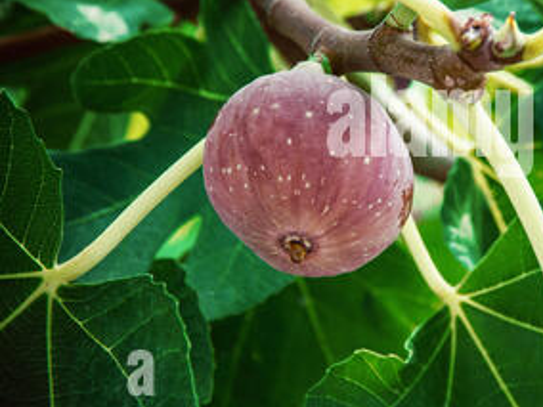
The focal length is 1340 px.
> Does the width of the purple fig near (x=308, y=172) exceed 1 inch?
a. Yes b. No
a
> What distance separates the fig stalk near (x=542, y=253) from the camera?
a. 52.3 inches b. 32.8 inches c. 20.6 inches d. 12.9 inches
d
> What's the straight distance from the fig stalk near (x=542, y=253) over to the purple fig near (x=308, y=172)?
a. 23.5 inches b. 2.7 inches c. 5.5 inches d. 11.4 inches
b
